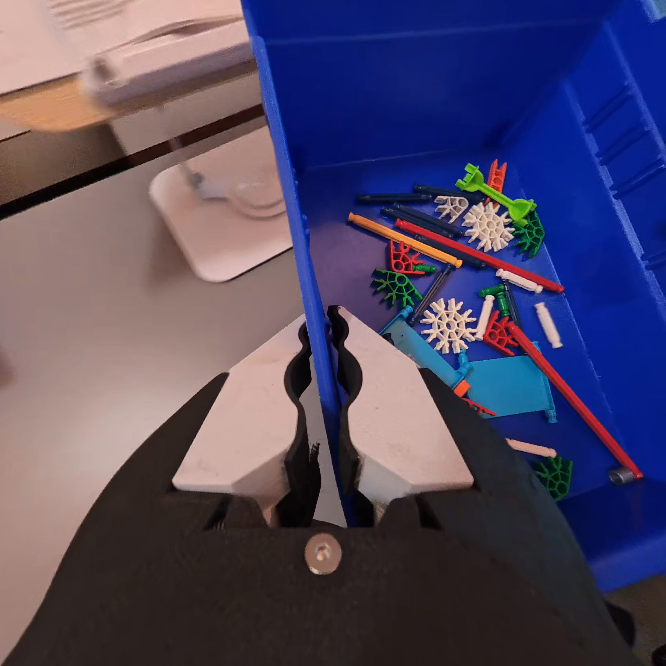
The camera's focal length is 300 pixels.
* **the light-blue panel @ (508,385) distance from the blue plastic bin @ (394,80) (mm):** 197
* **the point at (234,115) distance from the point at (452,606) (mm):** 505
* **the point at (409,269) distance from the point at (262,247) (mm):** 189
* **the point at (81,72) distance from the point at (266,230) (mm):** 188
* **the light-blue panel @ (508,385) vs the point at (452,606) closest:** point at (452,606)
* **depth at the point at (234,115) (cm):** 40.2
